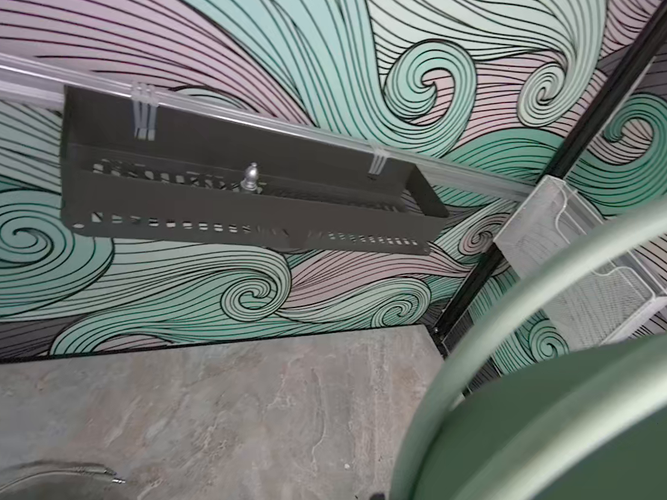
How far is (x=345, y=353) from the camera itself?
32.15 inches

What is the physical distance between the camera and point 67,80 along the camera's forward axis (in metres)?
0.425

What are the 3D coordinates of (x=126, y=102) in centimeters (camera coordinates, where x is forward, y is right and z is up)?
(44.1, -19.4, 13.1)

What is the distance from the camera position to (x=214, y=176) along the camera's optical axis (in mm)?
507

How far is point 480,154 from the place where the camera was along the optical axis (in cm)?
67.7

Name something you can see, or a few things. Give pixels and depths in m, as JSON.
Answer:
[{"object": "plug", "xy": [103, 477], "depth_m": 0.543}]

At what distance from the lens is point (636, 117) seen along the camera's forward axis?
2.042ft

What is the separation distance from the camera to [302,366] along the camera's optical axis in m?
0.762

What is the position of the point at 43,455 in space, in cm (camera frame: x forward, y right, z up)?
(54.8, -35.2, -24.1)

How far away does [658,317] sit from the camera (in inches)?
21.98

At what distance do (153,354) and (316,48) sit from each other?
0.500m

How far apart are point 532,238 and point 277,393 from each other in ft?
1.698

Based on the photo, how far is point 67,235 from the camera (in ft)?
1.851

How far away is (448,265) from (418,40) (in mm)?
464

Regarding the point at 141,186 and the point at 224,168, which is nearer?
the point at 141,186

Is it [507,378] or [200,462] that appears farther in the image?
[200,462]

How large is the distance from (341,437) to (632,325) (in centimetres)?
49.7

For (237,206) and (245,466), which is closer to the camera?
(237,206)
